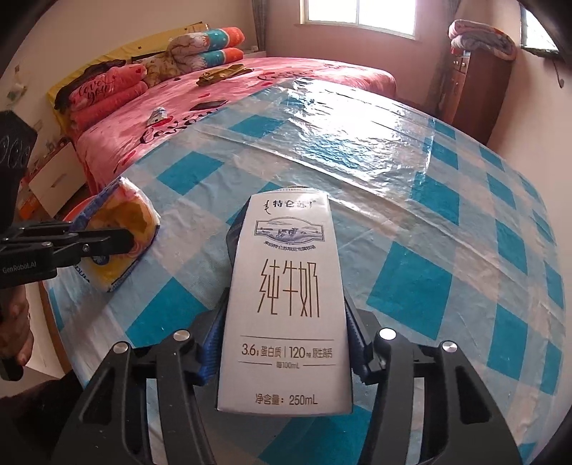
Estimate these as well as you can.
- Are the camera and the spot at <300, 362> separated by more than 20 cm? True or false?
= false
- As seen in the photo, which lies farther from the camera: the spot at <257, 125> or the spot at <294, 335>?
= spot at <257, 125>
- What's farther from the viewpoint: the spot at <397, 304> or the spot at <253, 316>?
= spot at <397, 304>
- What distance is the spot at <309, 279> from the camera at (cm)? A rough figure will do. Leave out the unit.
= 10
- Estimate, in the real 3D scene, the distance from the spot at <253, 316> to the spot at <257, 125>. Answer in cm. A rough figure will do. Leave out the unit.
= 25
- camera to the spot at <306, 54> distance pls
Answer in cm. A rough figure will do. Leave out the unit.
= 209
- What distance separates the spot at <300, 362> from the spot at <294, 335> (cm)? A rough figure will do. Leave out the unit.
= 1
